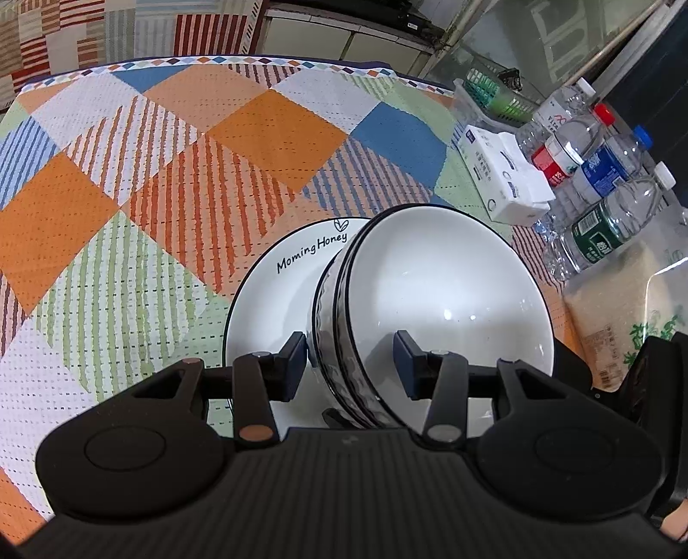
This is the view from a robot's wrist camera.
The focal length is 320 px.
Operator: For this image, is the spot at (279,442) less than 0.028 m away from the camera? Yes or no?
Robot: No.
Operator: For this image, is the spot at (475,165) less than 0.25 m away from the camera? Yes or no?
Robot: No.
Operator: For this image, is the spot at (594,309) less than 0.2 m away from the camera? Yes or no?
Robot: No.
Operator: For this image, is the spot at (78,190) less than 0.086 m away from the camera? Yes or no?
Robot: No.
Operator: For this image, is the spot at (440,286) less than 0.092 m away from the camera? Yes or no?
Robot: No.
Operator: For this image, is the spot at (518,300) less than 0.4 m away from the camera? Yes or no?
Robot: Yes.
